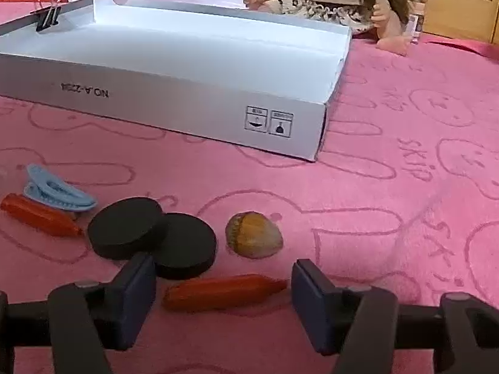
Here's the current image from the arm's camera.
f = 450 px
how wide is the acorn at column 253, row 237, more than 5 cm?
no

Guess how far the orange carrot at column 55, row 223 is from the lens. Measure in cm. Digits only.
18.2

